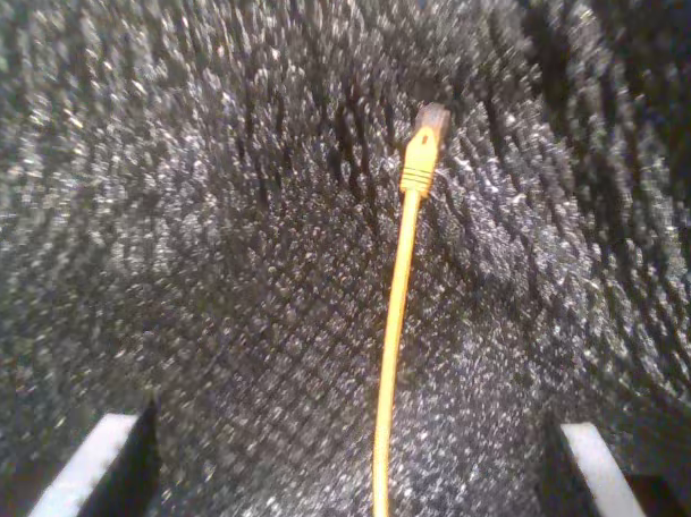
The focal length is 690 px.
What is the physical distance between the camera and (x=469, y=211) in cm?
29.1

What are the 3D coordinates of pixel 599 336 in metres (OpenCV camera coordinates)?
(0.108, 0.033, 0.294)

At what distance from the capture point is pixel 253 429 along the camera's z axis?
0.957 feet

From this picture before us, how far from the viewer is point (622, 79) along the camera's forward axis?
289mm

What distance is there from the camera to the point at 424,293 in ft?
0.958

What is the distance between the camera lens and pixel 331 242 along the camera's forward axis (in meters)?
0.290

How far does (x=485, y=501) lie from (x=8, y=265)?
0.727 ft

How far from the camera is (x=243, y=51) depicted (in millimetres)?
286

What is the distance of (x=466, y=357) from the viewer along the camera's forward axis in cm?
29.3

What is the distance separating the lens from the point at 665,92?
291mm

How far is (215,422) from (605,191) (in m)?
0.190

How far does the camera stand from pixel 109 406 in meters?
0.289

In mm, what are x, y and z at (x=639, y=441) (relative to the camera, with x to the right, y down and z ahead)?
(126, 79, 297)

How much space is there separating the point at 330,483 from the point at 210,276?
10.1cm

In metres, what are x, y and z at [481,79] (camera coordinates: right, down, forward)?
(0.057, -0.074, 0.288)

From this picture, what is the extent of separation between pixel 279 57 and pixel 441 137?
75mm

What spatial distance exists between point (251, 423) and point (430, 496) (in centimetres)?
8.2

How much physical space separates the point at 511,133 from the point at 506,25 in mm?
44
